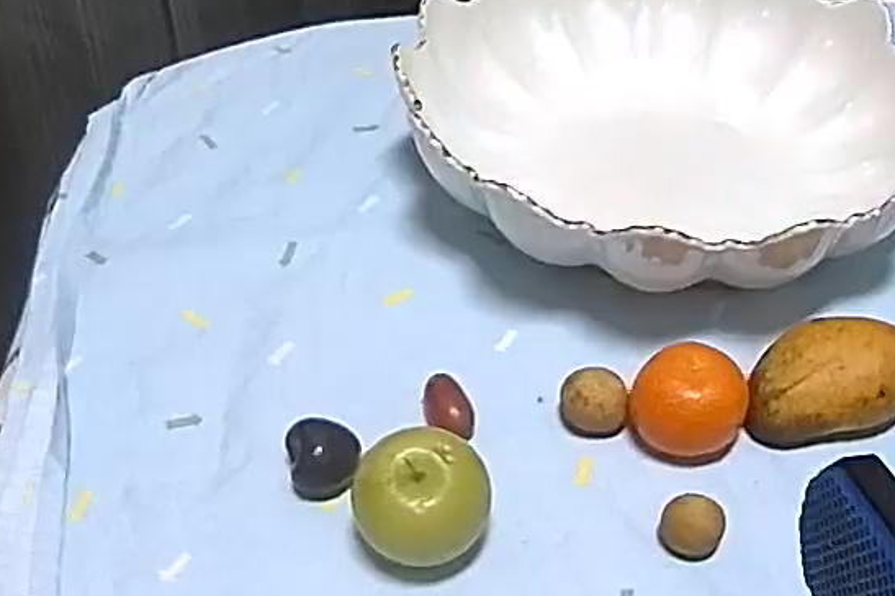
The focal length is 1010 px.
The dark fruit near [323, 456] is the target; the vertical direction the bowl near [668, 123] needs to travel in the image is down.
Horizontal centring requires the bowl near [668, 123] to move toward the left.
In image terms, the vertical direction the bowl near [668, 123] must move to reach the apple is down.
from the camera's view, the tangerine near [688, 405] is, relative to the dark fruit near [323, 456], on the right.
